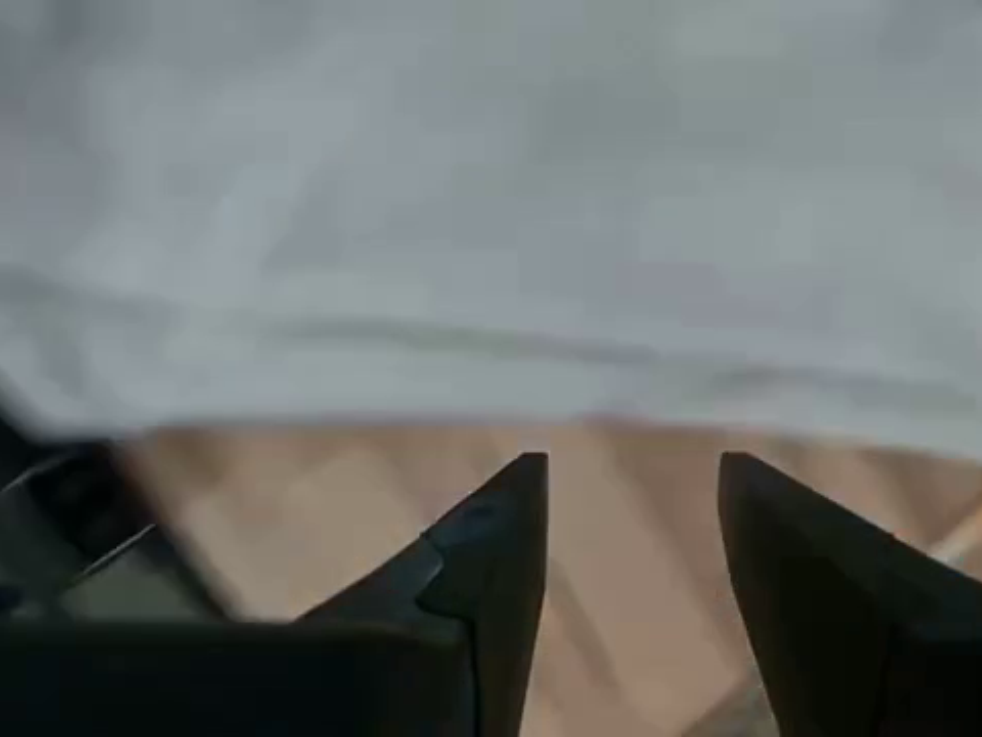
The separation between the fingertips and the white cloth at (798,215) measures 0.17 meters.
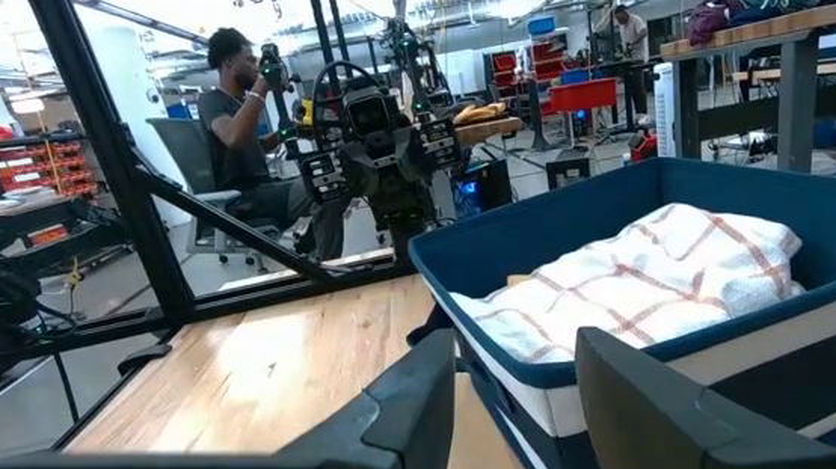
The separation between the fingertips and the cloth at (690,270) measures 0.31 meters.
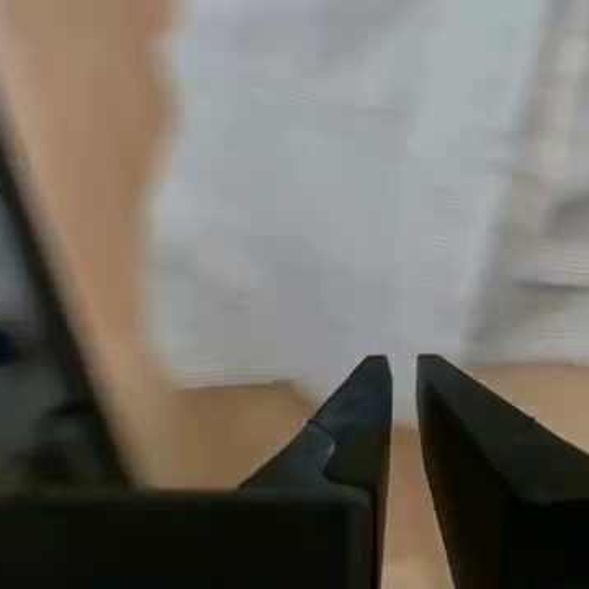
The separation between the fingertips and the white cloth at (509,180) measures 0.11 meters.
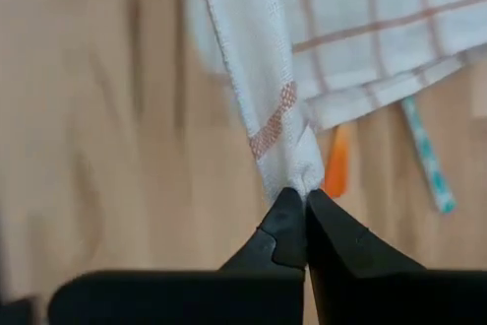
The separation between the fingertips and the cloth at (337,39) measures 0.19 meters.
